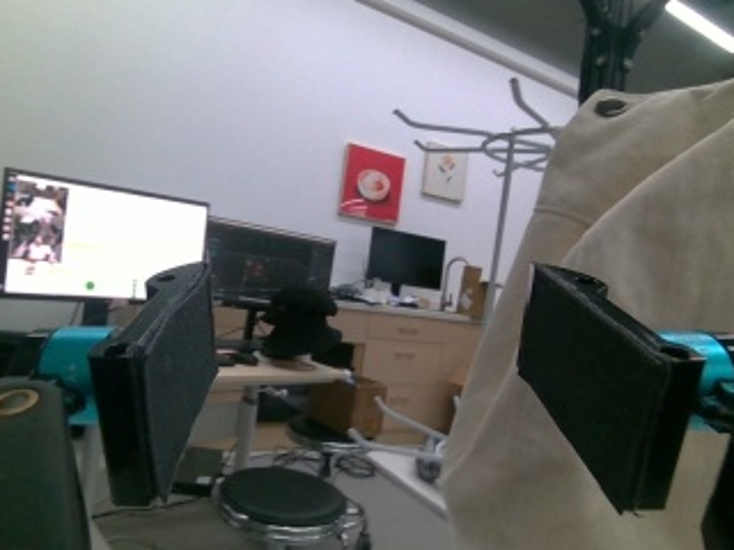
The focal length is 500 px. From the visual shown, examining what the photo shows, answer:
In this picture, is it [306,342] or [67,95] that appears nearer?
[306,342]

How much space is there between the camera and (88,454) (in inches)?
59.47

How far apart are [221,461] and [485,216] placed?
284.6cm

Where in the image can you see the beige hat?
(664, 310)

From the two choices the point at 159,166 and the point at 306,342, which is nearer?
the point at 306,342

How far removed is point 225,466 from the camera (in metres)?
2.226

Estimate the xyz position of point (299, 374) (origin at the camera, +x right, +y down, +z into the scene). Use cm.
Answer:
(-22.0, 31.9, 158.3)

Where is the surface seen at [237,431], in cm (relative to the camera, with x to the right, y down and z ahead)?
(-51.7, 62.3, 193.6)

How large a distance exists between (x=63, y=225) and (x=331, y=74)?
2.411 metres

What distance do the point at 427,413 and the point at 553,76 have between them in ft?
10.311

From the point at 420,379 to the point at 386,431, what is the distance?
0.391 meters

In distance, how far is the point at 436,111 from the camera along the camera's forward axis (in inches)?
151.68

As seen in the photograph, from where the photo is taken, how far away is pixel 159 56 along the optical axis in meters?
2.774

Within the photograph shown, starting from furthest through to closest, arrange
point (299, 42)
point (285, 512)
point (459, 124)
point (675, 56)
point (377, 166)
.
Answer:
point (675, 56)
point (459, 124)
point (377, 166)
point (299, 42)
point (285, 512)

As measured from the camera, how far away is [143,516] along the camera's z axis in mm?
1748

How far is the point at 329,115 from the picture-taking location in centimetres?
338.2

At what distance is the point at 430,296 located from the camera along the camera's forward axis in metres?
3.758

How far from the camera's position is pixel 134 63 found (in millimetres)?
2705
